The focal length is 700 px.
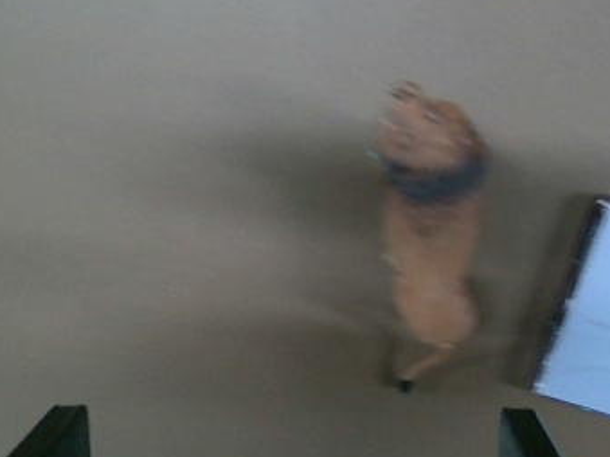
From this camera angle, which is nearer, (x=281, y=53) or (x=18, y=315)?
(x=281, y=53)

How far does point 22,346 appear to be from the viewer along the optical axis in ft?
0.991

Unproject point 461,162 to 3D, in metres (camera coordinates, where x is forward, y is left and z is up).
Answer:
(0.199, -0.045, 0.019)

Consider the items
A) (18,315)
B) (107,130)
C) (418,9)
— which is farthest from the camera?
(18,315)

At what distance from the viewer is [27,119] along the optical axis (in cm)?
27.6

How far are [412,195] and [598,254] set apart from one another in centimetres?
10.1

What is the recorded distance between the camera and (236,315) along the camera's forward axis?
0.292 m

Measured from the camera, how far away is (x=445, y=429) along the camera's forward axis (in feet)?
0.983

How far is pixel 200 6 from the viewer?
0.260 m

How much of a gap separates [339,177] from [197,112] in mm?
61

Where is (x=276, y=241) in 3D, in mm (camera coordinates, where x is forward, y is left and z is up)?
(283, 11, -5)

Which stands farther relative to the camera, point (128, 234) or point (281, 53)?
point (128, 234)

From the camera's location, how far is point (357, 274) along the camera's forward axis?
0.933 feet

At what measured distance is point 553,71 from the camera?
0.846 feet

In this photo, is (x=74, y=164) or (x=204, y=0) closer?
(x=204, y=0)

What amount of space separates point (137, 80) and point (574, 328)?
0.197 metres

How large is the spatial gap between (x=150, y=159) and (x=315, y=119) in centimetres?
6.7

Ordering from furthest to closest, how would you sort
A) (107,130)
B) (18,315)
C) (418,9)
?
(18,315)
(107,130)
(418,9)

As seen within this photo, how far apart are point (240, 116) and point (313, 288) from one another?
0.076m

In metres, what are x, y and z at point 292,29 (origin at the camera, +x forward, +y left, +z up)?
(0.260, 0.005, 0.076)

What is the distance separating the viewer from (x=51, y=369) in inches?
11.97

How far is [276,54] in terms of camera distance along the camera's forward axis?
0.864 feet
